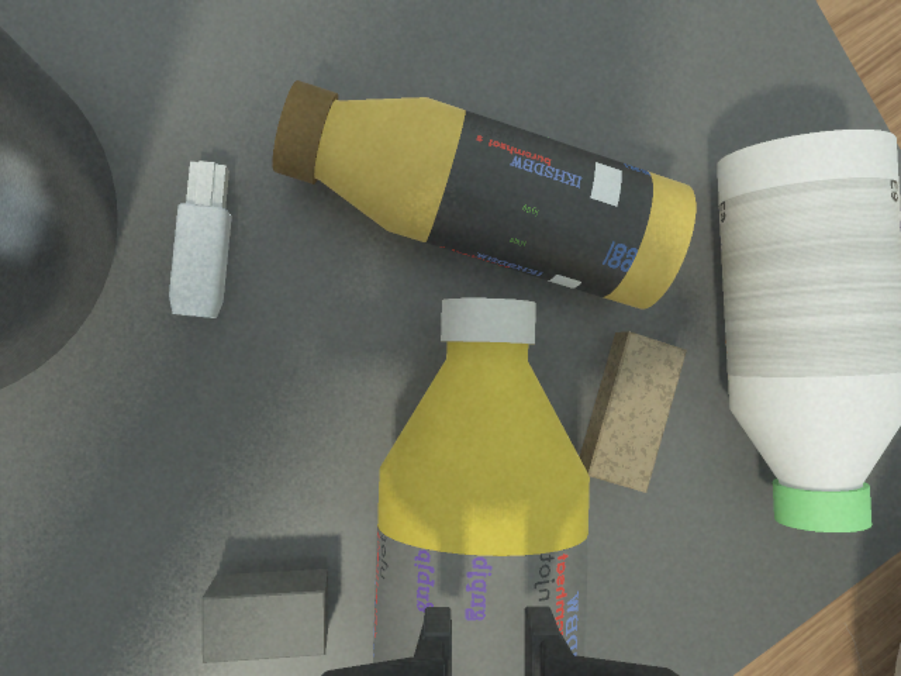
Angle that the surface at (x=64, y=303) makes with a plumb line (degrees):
2°
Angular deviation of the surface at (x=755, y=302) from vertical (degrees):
20°
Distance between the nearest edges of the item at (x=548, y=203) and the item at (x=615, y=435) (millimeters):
9 millimetres
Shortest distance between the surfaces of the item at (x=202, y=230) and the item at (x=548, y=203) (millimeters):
18 millimetres
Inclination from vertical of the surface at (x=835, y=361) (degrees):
67°
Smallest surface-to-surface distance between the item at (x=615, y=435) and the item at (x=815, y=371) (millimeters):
14 millimetres
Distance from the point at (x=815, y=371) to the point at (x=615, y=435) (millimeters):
67 millimetres
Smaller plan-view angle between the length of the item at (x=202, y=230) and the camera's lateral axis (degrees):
85°
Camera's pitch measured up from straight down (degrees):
8°
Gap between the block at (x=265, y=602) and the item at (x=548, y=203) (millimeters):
118 millimetres
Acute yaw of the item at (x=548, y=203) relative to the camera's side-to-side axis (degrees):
16°
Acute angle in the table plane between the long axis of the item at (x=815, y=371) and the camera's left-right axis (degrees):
87°
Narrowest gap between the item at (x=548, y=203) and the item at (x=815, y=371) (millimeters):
16 millimetres
